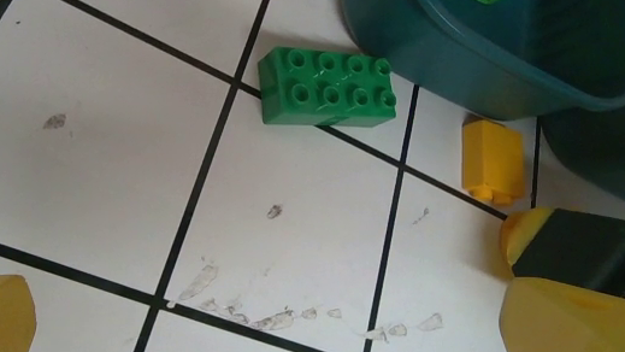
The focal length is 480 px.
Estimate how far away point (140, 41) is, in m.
0.21
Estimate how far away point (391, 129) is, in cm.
25.4
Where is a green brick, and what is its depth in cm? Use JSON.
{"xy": [308, 87], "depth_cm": 21.4}
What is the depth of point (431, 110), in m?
0.27
